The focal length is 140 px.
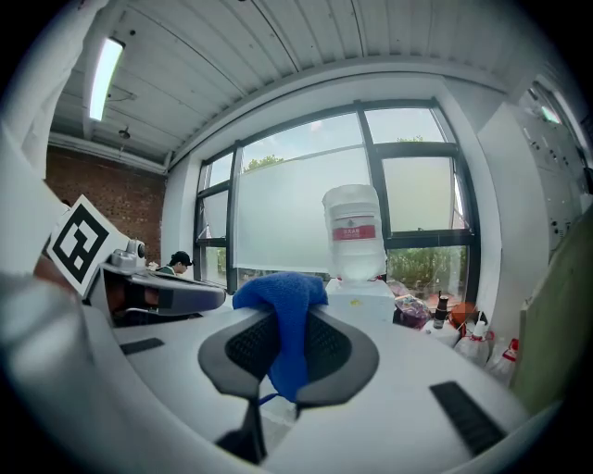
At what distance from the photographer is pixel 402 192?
103.4cm

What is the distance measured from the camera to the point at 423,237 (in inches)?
34.91

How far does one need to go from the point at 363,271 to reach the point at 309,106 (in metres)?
1.776

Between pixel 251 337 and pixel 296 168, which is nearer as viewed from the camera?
pixel 251 337

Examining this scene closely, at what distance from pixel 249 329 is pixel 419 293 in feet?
5.363

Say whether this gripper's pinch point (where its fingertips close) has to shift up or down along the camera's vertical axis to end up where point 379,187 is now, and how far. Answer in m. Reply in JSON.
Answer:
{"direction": "up", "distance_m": 0.458}

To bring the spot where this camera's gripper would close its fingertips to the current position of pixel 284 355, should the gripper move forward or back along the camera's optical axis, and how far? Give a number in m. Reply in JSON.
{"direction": "back", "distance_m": 0.019}

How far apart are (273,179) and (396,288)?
176.0 centimetres

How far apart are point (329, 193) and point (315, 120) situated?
4.489 ft

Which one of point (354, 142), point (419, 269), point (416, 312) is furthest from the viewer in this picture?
point (354, 142)

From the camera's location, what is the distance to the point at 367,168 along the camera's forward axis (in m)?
1.161

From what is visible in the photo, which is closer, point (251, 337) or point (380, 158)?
point (251, 337)

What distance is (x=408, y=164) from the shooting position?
3.310 ft

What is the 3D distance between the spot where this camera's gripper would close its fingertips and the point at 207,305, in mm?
91

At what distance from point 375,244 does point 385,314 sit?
0.291m

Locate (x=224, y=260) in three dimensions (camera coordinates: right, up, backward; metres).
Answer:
(-1.039, -0.380, -1.920)

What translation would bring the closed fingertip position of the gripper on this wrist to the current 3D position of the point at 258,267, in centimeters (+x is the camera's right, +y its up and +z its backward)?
(-43.6, -33.2, -150.9)

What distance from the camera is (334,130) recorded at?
1.303 meters

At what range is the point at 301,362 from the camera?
8.6cm

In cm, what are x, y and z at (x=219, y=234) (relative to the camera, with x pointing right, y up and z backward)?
(-114.4, 0.3, -195.5)

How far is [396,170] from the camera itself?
1.056m

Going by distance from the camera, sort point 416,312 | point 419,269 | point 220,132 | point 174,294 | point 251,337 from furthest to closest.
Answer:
point 220,132
point 419,269
point 416,312
point 174,294
point 251,337

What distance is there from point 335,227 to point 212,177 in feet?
7.952

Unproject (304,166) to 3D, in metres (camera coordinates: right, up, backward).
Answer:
(0.100, 0.748, -1.426)

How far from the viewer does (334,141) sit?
129.8 cm

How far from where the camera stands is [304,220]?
1.400m

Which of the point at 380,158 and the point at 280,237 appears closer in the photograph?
the point at 380,158
